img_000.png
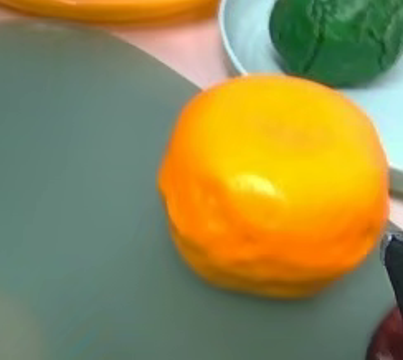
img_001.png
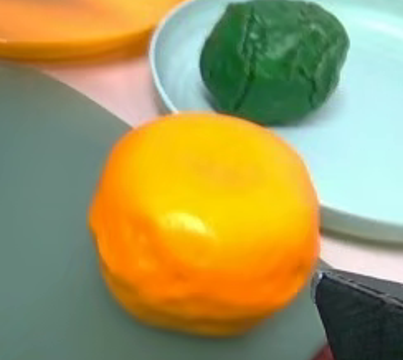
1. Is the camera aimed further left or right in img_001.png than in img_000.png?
Right
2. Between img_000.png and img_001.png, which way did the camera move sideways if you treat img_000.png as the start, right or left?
Right
